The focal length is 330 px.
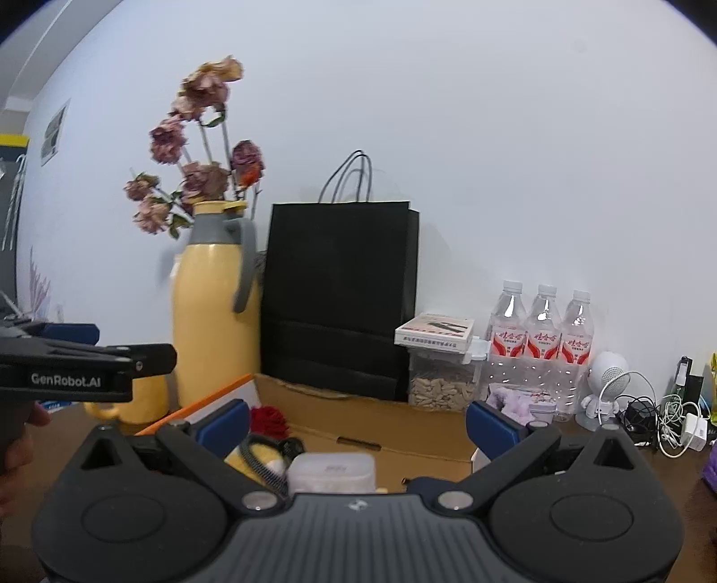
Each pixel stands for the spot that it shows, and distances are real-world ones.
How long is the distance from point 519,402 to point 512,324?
17.6 centimetres

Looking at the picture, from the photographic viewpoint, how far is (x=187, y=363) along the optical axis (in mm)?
432

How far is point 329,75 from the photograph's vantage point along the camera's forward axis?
55.9 cm

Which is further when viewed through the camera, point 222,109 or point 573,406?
point 573,406

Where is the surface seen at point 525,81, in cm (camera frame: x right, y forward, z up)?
(31.0, 44.0, 45.0)

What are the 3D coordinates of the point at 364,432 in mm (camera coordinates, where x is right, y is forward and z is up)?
(7, 409, -137)

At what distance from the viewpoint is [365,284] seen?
497 millimetres

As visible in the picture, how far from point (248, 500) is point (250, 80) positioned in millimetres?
873

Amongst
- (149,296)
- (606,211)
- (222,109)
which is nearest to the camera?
(222,109)

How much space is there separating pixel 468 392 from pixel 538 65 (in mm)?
619

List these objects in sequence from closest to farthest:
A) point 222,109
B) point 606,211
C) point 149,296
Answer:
point 222,109, point 606,211, point 149,296

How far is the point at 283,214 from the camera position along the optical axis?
539 mm

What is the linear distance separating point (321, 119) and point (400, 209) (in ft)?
1.044

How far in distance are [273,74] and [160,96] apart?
0.455 m

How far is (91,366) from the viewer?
10.1 centimetres

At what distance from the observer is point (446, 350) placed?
42.3 cm

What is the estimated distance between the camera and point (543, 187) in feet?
1.568

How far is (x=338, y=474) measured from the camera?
220 mm

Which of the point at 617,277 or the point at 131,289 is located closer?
the point at 617,277

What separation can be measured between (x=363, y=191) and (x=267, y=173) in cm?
22.4

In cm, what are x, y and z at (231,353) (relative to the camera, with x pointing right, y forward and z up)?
(-17.8, 44.2, -4.1)

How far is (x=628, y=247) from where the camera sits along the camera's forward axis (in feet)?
1.439
